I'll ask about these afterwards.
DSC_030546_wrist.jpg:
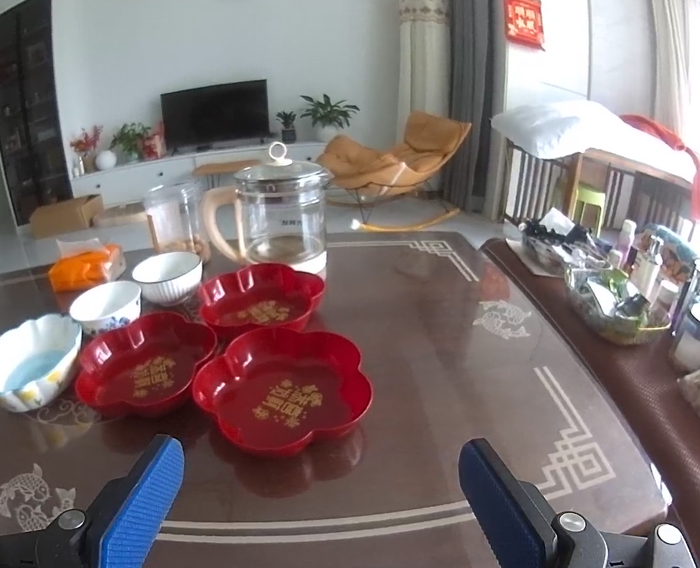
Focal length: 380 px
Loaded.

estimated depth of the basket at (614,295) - 66 cm
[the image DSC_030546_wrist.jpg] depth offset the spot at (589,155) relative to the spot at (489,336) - 112 cm
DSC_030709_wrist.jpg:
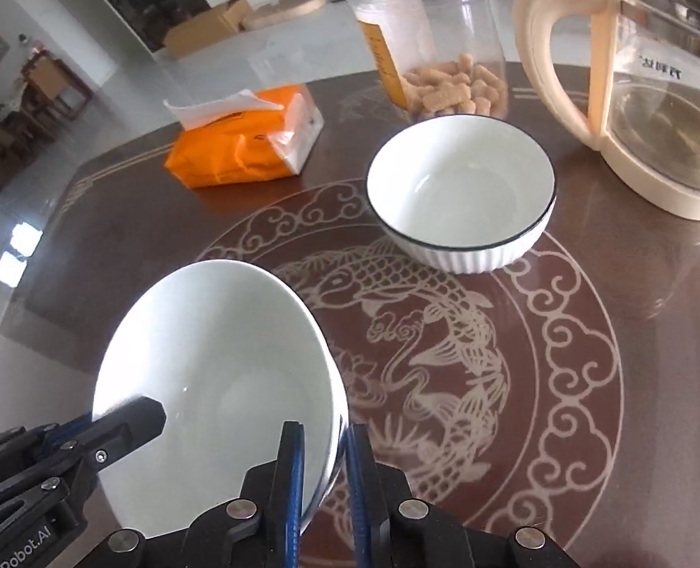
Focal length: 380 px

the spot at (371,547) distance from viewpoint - 6 cm
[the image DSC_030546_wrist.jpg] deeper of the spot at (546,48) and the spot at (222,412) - the spot at (546,48)
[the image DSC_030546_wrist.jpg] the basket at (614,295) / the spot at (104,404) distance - 87 cm
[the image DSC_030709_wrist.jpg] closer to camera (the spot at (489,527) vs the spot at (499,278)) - the spot at (489,527)
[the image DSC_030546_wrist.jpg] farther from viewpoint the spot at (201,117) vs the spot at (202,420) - the spot at (201,117)
